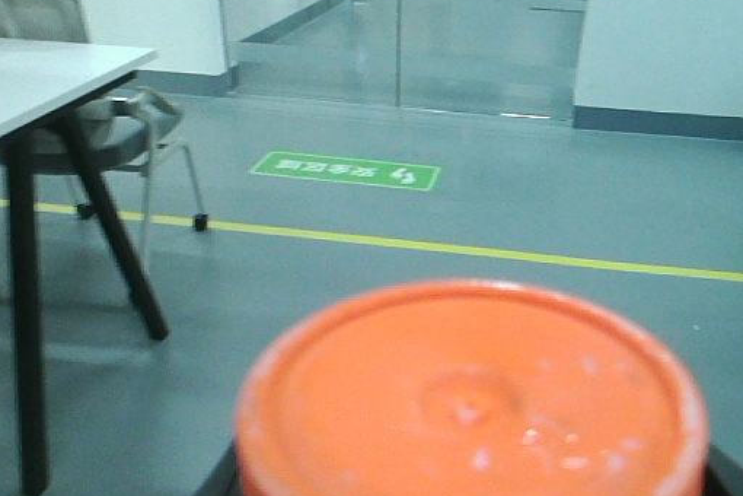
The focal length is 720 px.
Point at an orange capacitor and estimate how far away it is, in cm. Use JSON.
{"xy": [469, 435], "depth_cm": 7.8}
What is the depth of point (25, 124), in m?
1.284
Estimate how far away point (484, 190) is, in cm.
296.7
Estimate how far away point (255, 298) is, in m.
2.128
